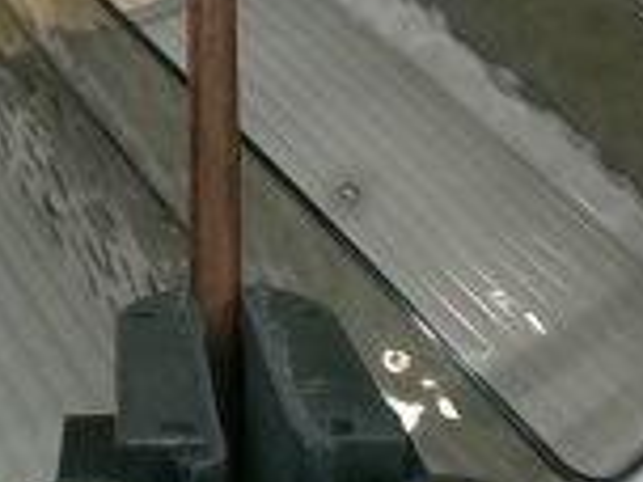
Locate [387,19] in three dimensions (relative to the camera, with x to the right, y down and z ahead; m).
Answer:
(0.025, -0.094, 0.408)

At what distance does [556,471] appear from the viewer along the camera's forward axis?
20.1 centimetres

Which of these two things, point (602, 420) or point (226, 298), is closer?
point (226, 298)

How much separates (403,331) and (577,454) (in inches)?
4.13

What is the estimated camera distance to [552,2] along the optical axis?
0.345m

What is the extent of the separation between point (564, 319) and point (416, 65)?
129 mm

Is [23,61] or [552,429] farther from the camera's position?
[552,429]

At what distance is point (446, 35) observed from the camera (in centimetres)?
38.7

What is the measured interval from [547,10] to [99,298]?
7.40 inches

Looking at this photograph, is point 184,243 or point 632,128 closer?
point 184,243

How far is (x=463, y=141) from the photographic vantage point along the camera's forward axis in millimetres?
377

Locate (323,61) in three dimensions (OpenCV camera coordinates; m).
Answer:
(-0.001, -0.074, 0.390)

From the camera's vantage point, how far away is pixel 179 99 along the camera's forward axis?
255 mm

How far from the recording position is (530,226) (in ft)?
1.166

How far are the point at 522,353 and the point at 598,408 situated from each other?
0.092ft

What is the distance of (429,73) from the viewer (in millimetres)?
399

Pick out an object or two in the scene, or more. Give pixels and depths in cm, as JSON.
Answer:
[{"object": "chopstick", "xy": [213, 112], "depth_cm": 9.5}]

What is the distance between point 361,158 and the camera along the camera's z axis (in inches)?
14.09
